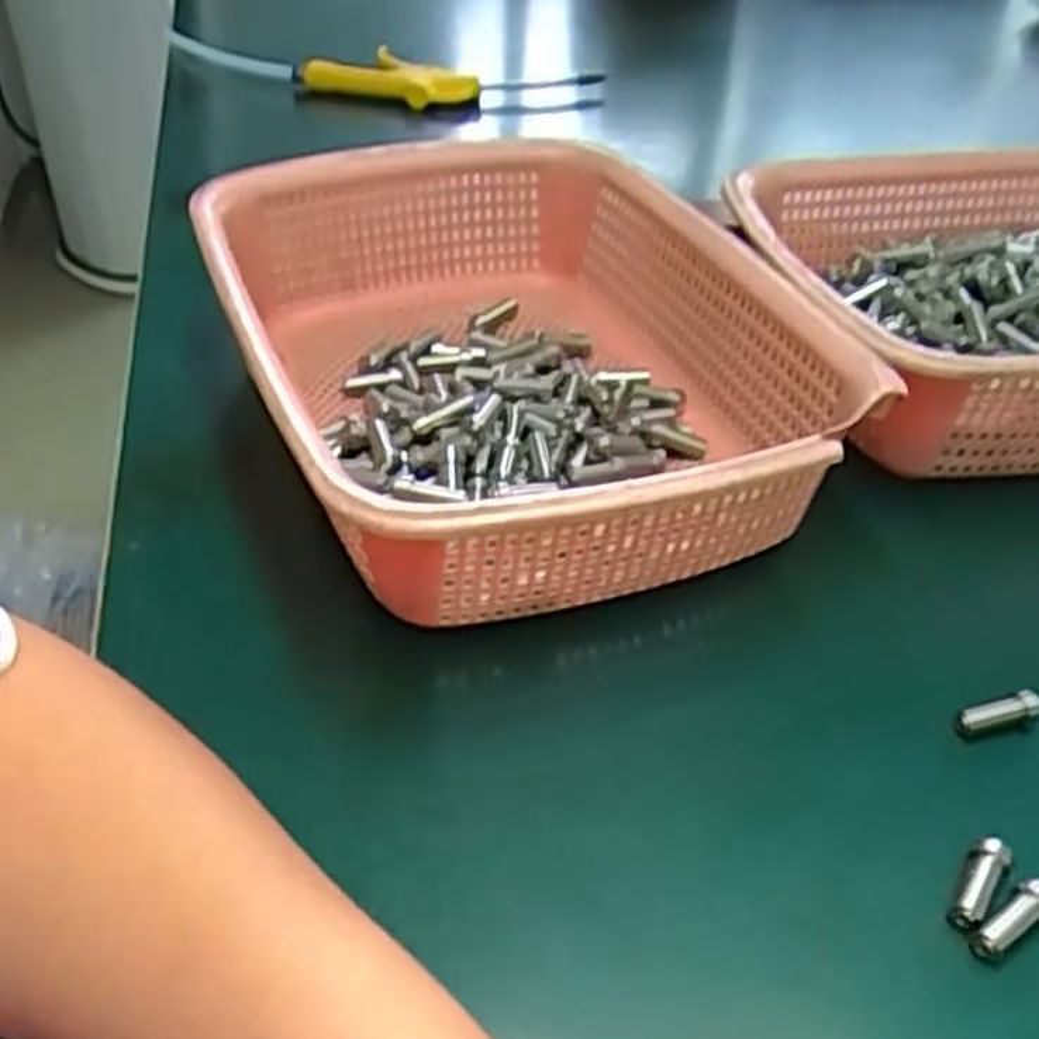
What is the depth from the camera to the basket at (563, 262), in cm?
45.3
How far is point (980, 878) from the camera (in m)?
0.294
